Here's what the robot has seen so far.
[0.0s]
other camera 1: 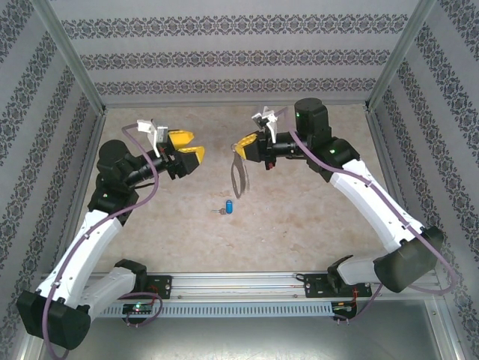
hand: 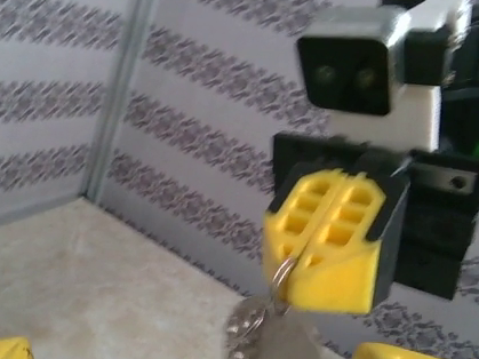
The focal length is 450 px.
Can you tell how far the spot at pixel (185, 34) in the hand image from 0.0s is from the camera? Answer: 33.2 inches
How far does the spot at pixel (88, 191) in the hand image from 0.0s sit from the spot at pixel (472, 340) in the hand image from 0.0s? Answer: 30.7 inches
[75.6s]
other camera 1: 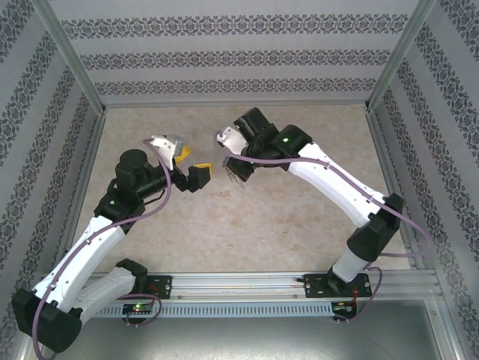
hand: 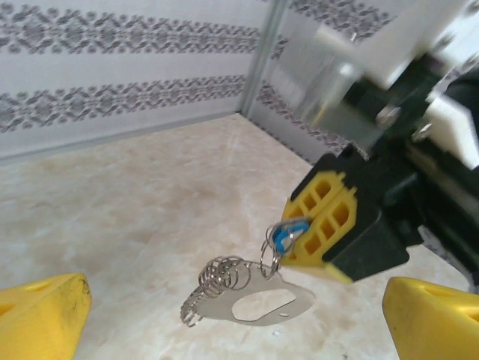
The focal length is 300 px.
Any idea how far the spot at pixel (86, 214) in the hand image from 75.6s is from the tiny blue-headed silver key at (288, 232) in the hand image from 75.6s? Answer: 16.0 inches
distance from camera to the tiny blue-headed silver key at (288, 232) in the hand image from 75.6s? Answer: 6.3 inches
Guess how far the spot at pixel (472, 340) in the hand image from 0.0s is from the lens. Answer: 29.7 inches
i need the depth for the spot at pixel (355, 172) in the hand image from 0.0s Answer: 8.4 inches
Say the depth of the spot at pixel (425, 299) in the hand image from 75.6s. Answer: 3.0 inches
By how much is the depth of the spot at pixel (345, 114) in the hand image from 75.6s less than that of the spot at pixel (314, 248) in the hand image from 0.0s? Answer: 3.4 inches
